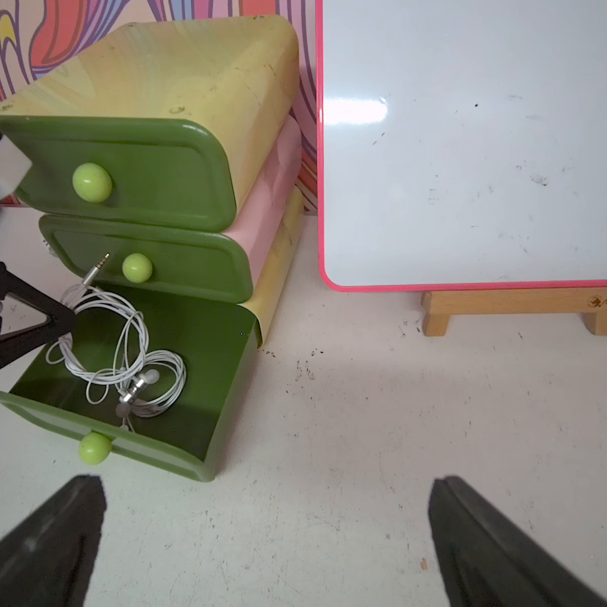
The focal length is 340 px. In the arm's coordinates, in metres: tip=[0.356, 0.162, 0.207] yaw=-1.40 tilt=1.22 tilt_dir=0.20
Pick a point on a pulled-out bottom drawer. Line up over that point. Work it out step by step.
Pulled-out bottom drawer: at (223, 357)
Where the gripper would land: (296, 588)
Error right in the image ≈ -0.069 m
Error up in the image ≈ 0.177 m
Image right, in the arm's axes = (cos(yaw), sin(yaw)) = (cos(-1.40), sin(-1.40)) = (0.170, -0.985)
Image up, in the arm's axes = (-sin(yaw), cos(yaw)) = (0.985, 0.170)
Move = error right * image right + error up * image up = -0.069 * (0.170, -0.985) + 0.177 * (0.985, 0.170) = (0.163, 0.098) m
Target = tip + move = (0.356, 0.162) + (0.163, 0.098) = (0.519, 0.260) m
Distance to move = sqrt(0.163^2 + 0.098^2) = 0.190 m
Lined up before moving (within 0.02 m)? 0.190 >= 0.02, so no
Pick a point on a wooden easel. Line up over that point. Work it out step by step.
Wooden easel: at (545, 305)
Where the gripper would land: (296, 588)
Error right in the image ≈ 0.231 m
Error up in the image ≈ 0.180 m
Image right, in the arm's axes = (cos(yaw), sin(yaw)) = (cos(-1.40), sin(-1.40)) = (0.170, -0.985)
Image up, in the arm's axes = (-sin(yaw), cos(yaw)) = (0.985, 0.170)
Move = error right * image right + error up * image up = 0.231 * (0.170, -0.985) + 0.180 * (0.985, 0.170) = (0.217, -0.197) m
Target = tip + move = (0.356, 0.162) + (0.217, -0.197) = (0.573, -0.035) m
Distance to move = sqrt(0.217^2 + (-0.197)^2) = 0.293 m
Lined up before moving (within 0.02 m)? 0.293 >= 0.02, so no
